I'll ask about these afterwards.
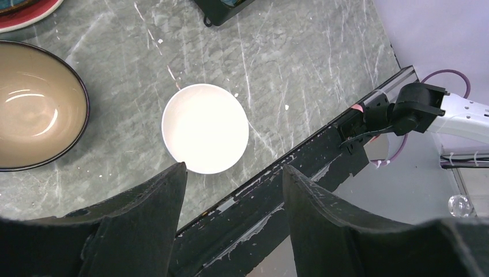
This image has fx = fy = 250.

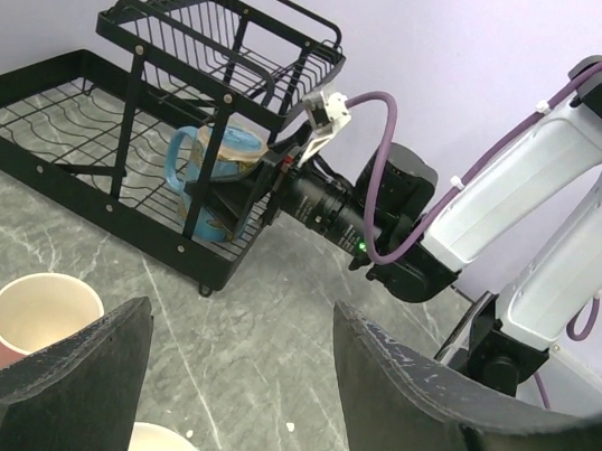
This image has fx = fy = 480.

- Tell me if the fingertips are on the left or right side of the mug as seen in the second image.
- right
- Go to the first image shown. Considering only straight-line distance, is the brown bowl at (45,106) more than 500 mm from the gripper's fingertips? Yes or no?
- no
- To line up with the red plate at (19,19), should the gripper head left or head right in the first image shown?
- left
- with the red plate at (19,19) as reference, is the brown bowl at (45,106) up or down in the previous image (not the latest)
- down
